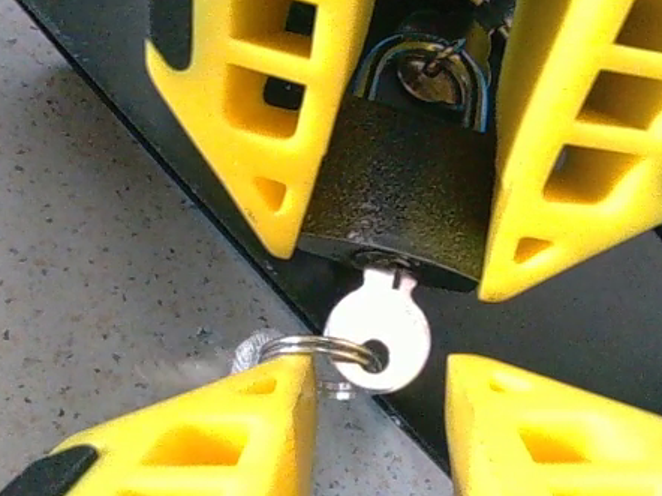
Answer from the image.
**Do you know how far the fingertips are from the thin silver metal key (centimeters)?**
Looks like 1.1 cm.

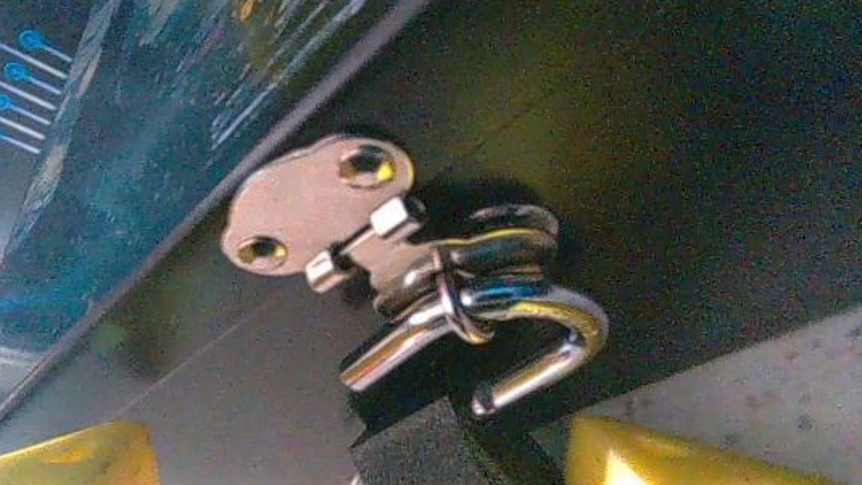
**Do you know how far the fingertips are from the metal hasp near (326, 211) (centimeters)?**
Looks like 4.2 cm.

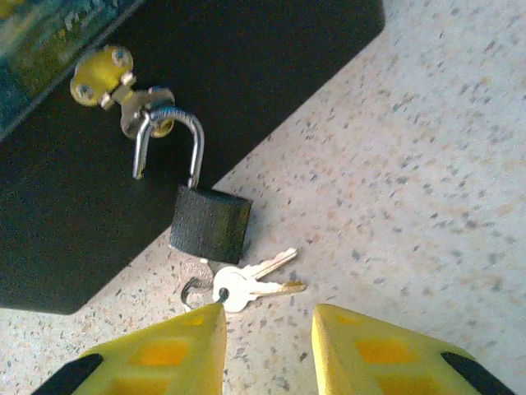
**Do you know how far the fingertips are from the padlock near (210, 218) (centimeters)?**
Looks like 5.2 cm.

